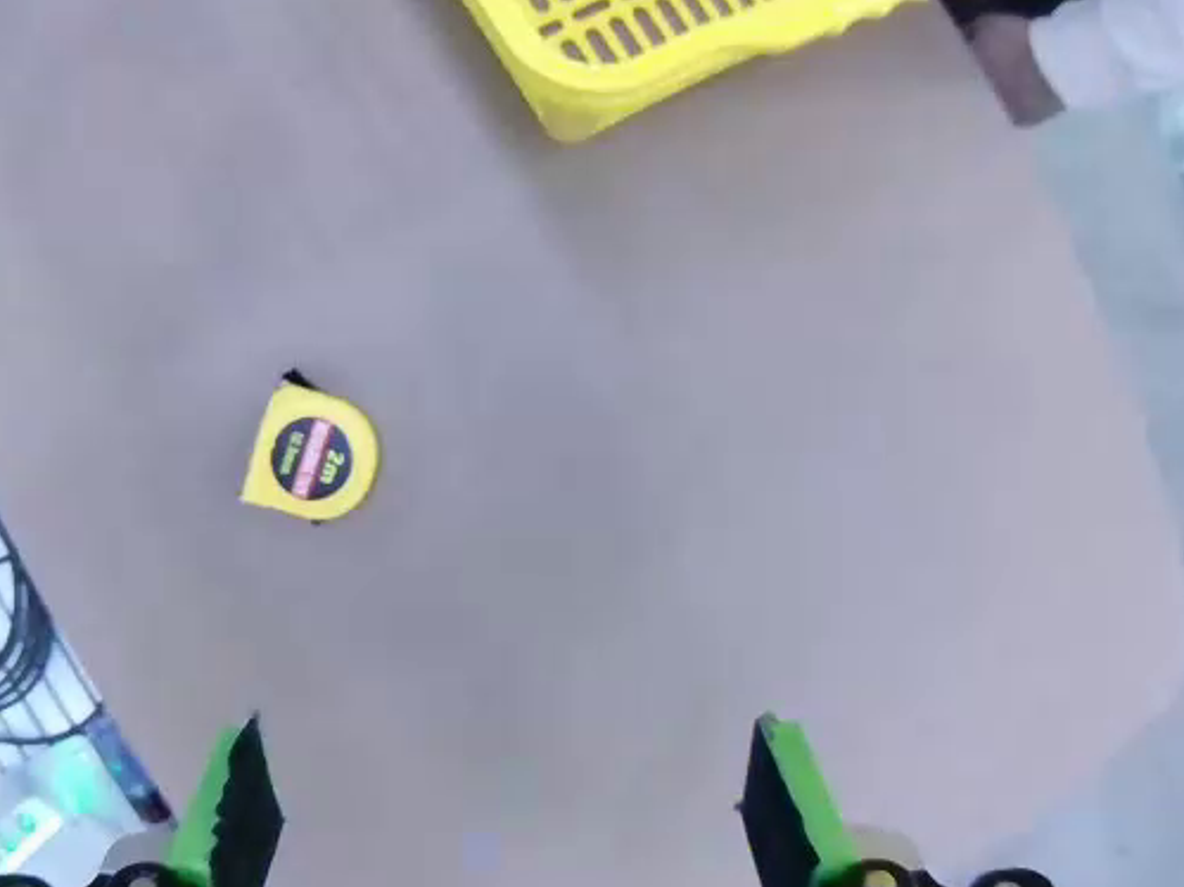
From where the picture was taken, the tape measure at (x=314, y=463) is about 0.394 metres away.
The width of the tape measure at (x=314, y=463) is 0.057 metres.
